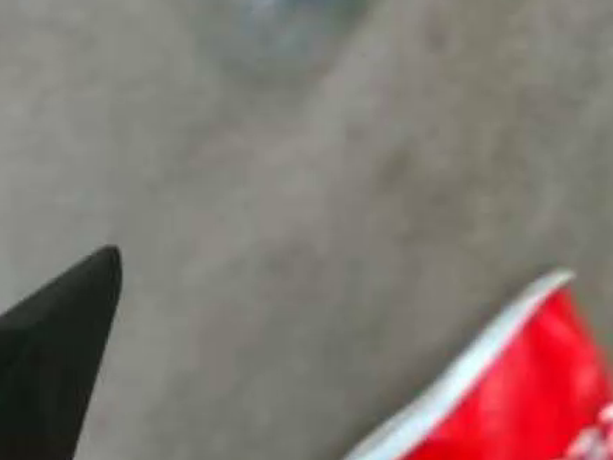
Query: What is the depth value of the surface at (453, 333) (inches)?
Result: 9.9 inches
Query: How far from the camera would you say the surface at (227, 167) is (inches)?
Result: 10.5 inches
Query: How far away from the viewer does the surface at (330, 39) sit (inches)?
Result: 10.7 inches
Query: How far away does the surface at (401, 230) sit from the point where this was shot (inches)?
Result: 10.2 inches
Query: Could you check if the surface at (6, 262) is closer to the camera than 7 inches? Yes or no?
Result: no
Query: what is distance of the surface at (445, 7) to the camera
Measure in inches.
Result: 10.7 inches
Query: Let me check the distance from the surface at (6, 262) to the surface at (330, 39). Measure in inches.
Result: 5.4 inches
Query: In three-dimensional space, how far apart are the surface at (453, 333) and the surface at (401, 230) (inches)?
Result: 1.3 inches
